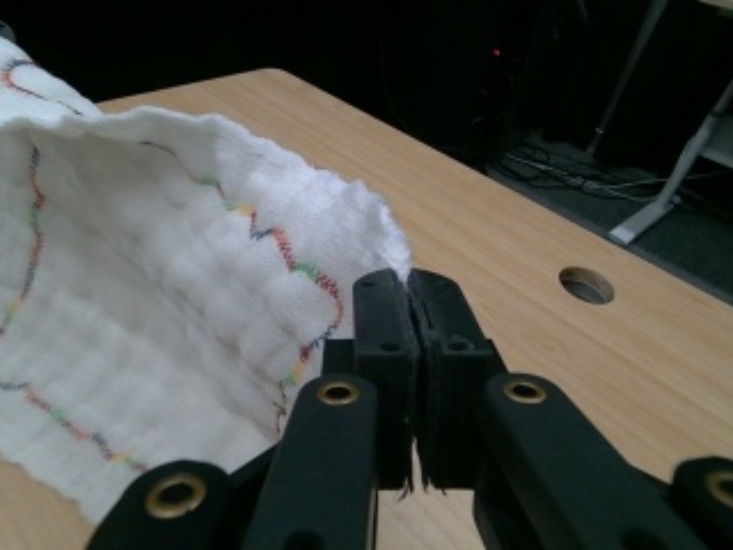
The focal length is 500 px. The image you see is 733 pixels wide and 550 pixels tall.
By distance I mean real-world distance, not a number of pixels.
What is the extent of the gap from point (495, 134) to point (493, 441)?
1972 millimetres

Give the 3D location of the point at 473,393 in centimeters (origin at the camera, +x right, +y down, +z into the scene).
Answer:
(1.6, 1.8, 7.5)

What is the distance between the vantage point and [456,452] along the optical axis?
7.8 centimetres

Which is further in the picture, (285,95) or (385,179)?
(285,95)

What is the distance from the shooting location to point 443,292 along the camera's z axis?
9.6 cm

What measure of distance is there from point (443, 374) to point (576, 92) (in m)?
2.313

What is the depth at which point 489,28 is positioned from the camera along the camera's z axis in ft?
4.870

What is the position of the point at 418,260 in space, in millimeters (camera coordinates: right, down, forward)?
(46, -13, 445)

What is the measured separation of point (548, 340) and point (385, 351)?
13.69 inches

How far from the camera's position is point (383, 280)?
105 mm

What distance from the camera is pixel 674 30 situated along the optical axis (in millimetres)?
1738

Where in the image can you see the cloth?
(152,299)

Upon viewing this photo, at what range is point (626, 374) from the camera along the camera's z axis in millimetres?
376

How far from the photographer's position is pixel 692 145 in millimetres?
1706

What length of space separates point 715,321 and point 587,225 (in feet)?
4.750

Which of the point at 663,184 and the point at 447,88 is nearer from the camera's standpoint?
the point at 447,88

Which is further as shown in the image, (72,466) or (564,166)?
(564,166)

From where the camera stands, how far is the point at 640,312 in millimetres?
431
